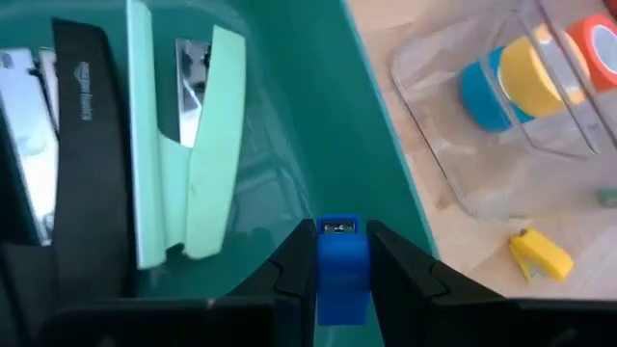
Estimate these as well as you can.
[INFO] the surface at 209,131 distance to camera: 14.1 cm.
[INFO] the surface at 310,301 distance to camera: 6.8 cm.
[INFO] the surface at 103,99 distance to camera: 12.0 cm.
